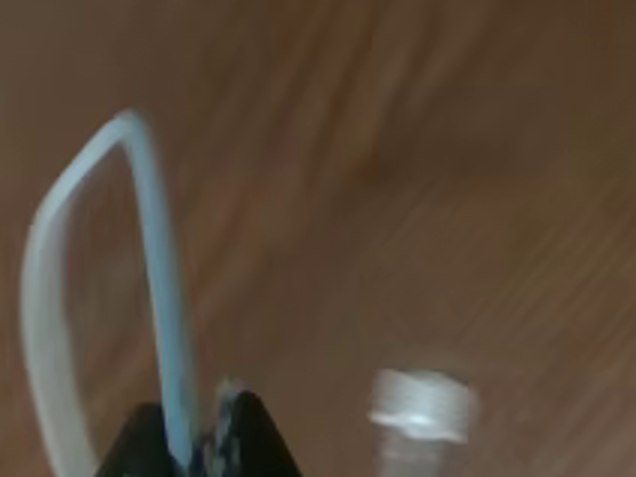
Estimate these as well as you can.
1. How far into the scene is point 616,49, counting from the camera?
a: 778 mm
b: 374 mm
b
2. Check if point 565,469 is closer to camera than point 10,88.
a: Yes
b: No
a
3. Which object, point 397,469 or point 91,10, has more distance to the camera?
a: point 91,10
b: point 397,469
a
4. I'd like the distance from the camera to point 565,349.
a: 202 mm
b: 372 mm
b
5. Tell me how far it is between point 10,88 and point 91,10.
a: 59 mm
b: 109 mm
a
6. Say the depth of point 445,142.
a: 394 mm
b: 747 mm
a
